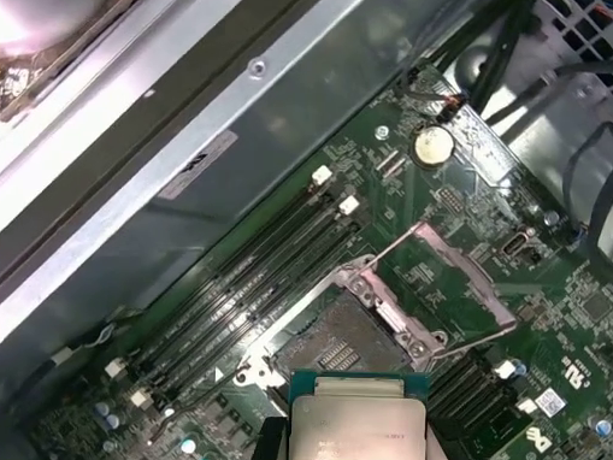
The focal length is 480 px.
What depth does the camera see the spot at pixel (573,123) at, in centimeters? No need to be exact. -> The spot at pixel (573,123) sits about 26 cm away.
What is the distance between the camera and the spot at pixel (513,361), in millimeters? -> I'd say 247 mm.
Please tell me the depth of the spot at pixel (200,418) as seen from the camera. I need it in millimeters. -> The spot at pixel (200,418) sits about 263 mm away.
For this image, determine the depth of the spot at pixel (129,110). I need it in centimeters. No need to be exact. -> I'd say 11 cm.
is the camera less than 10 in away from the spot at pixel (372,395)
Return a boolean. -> true
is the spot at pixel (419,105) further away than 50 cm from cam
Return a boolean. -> false
